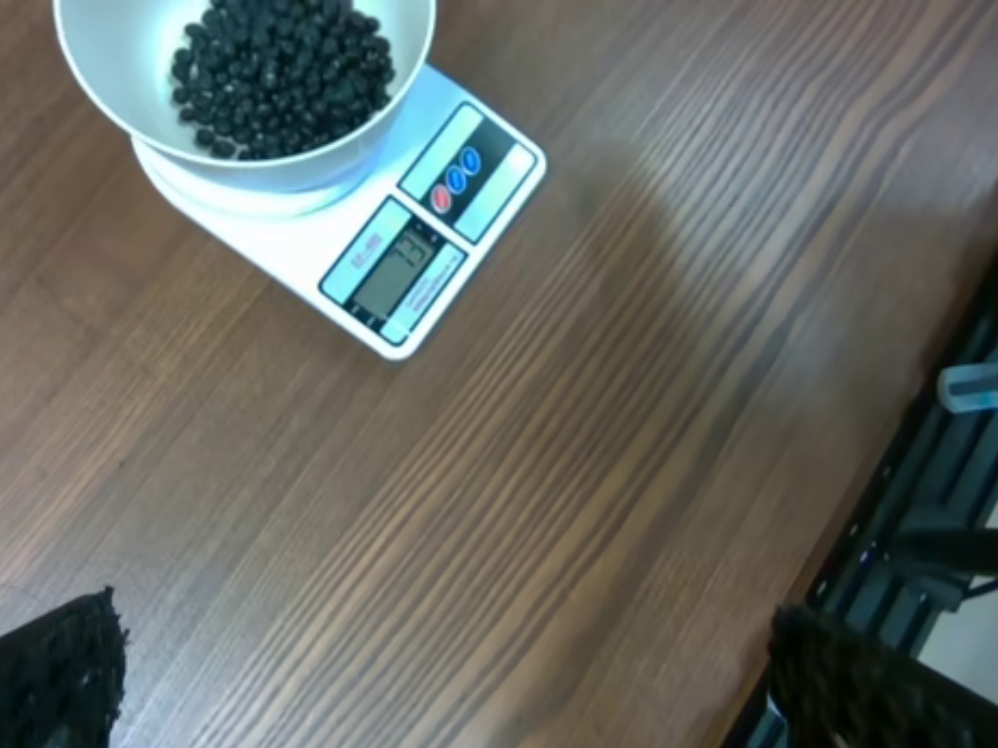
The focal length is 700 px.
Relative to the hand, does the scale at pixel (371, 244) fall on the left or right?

Left

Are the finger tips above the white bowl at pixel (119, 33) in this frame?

No

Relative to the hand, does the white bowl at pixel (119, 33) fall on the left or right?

Left

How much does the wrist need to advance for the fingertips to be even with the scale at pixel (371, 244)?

0.304 m

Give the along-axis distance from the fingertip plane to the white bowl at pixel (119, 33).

0.306 m

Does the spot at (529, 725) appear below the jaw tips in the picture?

Yes

